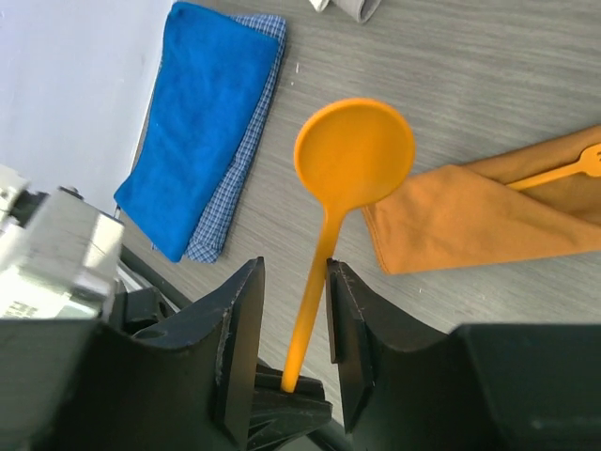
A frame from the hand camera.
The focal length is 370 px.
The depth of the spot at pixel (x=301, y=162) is 13.7 centimeters.
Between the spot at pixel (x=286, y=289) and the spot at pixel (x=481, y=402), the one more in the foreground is the spot at pixel (x=481, y=402).
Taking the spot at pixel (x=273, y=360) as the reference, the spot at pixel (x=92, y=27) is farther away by 7.3 centimeters.
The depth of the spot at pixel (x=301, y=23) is 40.9 centimeters.
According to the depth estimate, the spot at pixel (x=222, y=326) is 8.0 centimeters from the camera.
